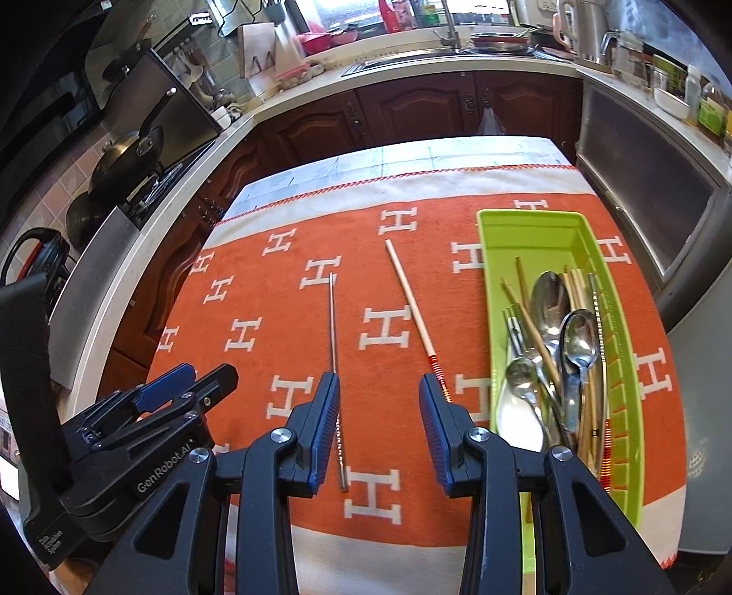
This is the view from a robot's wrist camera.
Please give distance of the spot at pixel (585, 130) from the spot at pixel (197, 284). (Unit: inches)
44.7 inches.

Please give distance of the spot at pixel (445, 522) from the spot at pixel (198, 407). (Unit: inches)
7.2 inches.

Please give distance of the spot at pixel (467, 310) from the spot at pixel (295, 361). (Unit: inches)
6.8 inches.

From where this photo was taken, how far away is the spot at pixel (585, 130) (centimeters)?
57.7 centimeters.

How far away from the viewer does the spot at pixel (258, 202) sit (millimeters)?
482 millimeters.

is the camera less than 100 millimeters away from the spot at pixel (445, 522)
No.

